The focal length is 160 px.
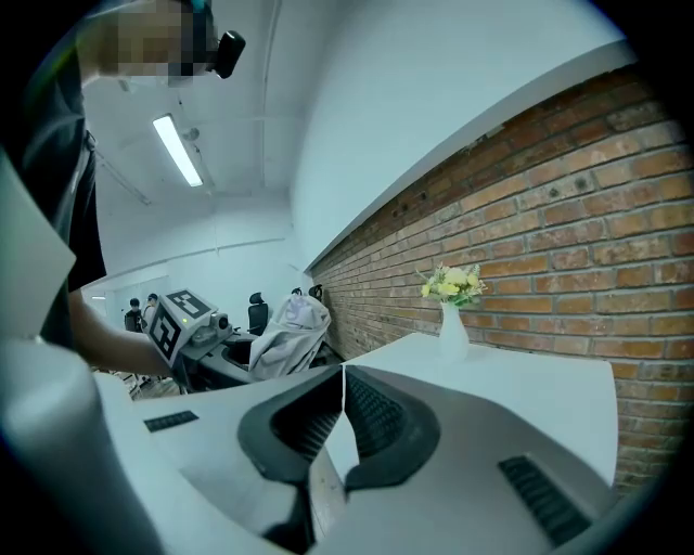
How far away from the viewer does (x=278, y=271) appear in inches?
101.13

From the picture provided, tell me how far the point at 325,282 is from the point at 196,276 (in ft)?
7.10

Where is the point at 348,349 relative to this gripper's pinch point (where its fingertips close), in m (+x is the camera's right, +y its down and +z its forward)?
(0.021, 0.728, 1.654)

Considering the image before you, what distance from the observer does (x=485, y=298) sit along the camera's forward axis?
46.0cm

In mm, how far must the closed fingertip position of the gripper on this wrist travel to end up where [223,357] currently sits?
158

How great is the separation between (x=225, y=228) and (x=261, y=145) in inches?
57.47

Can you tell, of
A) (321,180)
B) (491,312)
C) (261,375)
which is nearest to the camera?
(261,375)

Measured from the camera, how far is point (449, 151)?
1.287 ft

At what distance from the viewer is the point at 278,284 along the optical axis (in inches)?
100.50

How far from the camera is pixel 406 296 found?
32.55 inches

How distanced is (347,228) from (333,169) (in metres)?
0.43

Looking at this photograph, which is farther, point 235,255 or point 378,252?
point 235,255

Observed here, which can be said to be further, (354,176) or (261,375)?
(354,176)

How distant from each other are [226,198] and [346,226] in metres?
2.76

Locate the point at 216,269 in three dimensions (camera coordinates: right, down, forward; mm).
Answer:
(-2111, -175, 2231)

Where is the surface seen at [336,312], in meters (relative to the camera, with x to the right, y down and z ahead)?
(-0.125, 0.382, 1.892)

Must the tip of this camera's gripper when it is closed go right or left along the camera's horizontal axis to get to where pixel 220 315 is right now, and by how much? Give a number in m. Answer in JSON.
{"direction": "left", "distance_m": 0.171}

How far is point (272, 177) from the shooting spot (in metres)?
2.30

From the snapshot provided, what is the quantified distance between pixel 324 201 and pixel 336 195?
23.8cm

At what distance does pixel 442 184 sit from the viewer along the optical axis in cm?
52.0

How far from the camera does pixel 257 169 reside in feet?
6.99

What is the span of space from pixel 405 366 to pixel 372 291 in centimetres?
64.8

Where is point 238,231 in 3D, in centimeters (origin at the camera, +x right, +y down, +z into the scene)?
(-182.9, -81.8, 239.0)

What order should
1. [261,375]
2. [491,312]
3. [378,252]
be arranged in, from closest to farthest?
[261,375] < [491,312] < [378,252]

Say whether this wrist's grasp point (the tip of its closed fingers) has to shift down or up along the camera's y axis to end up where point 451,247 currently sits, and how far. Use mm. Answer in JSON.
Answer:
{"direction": "up", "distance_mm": 176}

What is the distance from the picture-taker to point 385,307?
39.83 inches

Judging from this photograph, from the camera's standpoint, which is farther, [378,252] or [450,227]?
[378,252]
